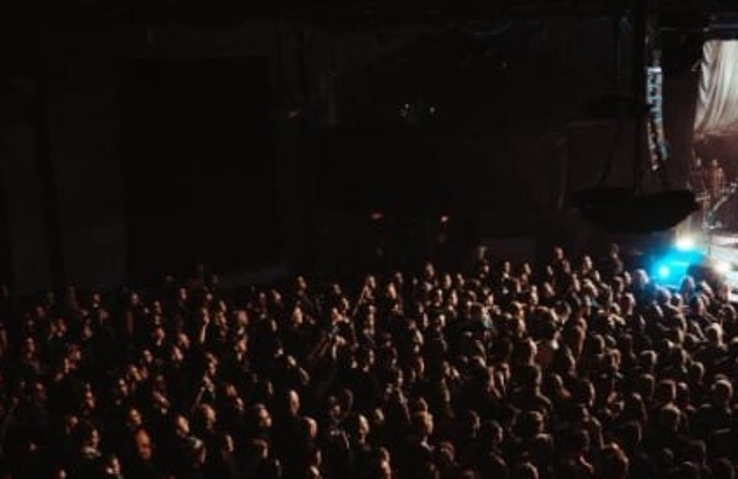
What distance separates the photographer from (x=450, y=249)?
1440 cm

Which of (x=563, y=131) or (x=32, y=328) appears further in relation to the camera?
(x=563, y=131)

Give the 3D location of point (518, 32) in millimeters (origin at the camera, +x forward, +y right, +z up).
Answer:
(14346, 2117, 2932)

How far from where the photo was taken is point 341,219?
14841mm

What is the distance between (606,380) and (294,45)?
27.9ft

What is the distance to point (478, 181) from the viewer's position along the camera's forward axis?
14419 millimetres

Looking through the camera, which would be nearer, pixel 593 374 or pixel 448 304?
pixel 593 374

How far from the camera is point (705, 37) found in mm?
10622

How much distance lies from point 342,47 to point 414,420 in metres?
9.33

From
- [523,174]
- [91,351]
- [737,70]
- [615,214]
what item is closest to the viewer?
[615,214]

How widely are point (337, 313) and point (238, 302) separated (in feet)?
5.20

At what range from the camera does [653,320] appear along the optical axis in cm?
879

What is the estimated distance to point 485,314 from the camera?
910 cm

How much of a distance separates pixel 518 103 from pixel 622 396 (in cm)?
787

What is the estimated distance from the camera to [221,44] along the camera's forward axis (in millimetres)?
13844

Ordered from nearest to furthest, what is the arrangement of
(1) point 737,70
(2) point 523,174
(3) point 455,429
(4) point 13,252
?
(3) point 455,429 → (4) point 13,252 → (2) point 523,174 → (1) point 737,70

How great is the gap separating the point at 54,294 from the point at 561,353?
5.18 meters

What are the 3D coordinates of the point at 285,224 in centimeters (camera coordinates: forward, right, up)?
(1497, -120, 21)

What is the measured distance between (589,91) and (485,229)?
8.15 feet

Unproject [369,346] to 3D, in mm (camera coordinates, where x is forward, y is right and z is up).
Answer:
(8462, 2, -893)

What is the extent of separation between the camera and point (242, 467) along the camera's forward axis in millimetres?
6206

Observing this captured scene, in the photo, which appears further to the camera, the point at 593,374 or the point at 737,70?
the point at 737,70

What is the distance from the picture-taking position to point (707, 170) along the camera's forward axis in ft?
59.0
